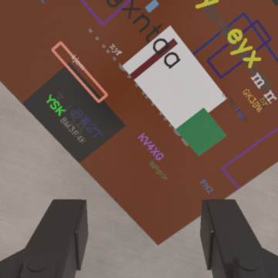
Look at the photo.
I want to know how far the spot at pixel (x=197, y=178) is from the camera. Measure in inches.
About 7.7 inches
Say the depth of the spot at pixel (x=209, y=16). Measure in inches.
About 6.7 inches
The spot at pixel (x=70, y=113) — depth in inches?
About 7.3 inches
Which has the larger distance to the camera, the spot at pixel (x=262, y=142) or the spot at pixel (x=194, y=260)?
The spot at pixel (x=194, y=260)
how far away is the spot at pixel (x=152, y=110) from the camera in this shot
Measure in inches.
About 7.3 inches
distance from camera to the spot at pixel (x=161, y=169) in inches?
About 7.6 inches
